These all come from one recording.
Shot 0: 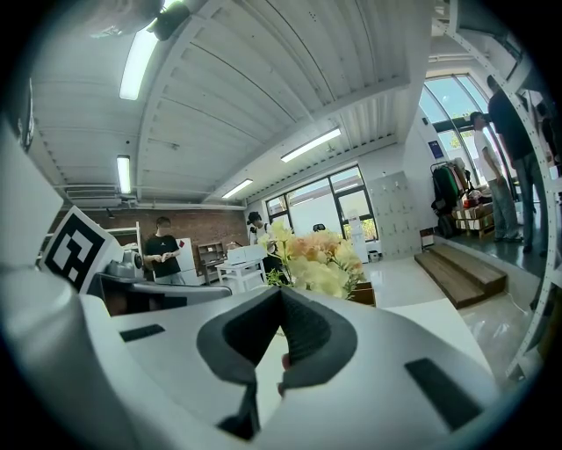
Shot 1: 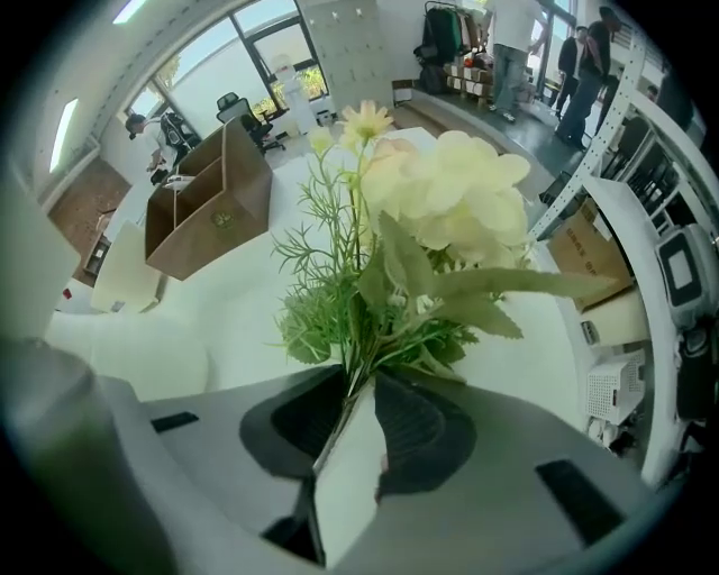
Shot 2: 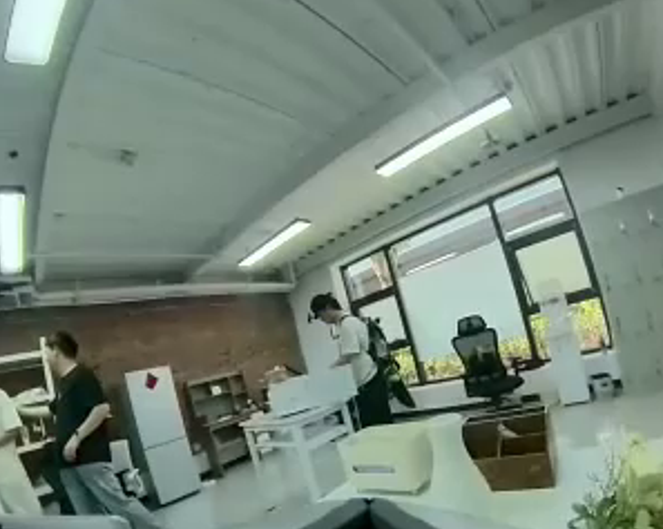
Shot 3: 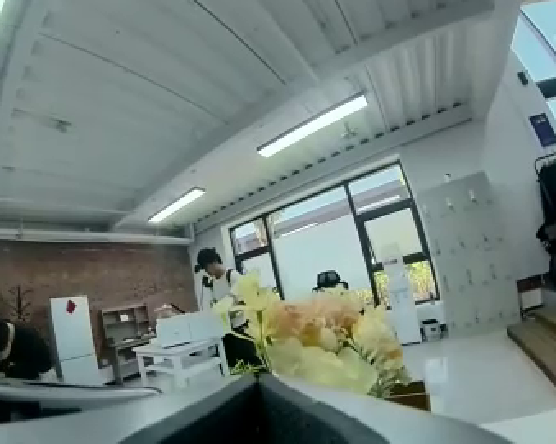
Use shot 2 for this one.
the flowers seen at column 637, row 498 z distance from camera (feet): 0.8
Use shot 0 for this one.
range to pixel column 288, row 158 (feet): 7.8
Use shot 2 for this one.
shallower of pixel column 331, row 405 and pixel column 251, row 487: pixel column 331, row 405
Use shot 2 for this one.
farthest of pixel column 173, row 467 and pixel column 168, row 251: pixel column 168, row 251
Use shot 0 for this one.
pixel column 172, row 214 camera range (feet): 10.8
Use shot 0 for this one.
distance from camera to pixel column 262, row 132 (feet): 6.6
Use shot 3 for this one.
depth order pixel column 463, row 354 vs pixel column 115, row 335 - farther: pixel column 115, row 335
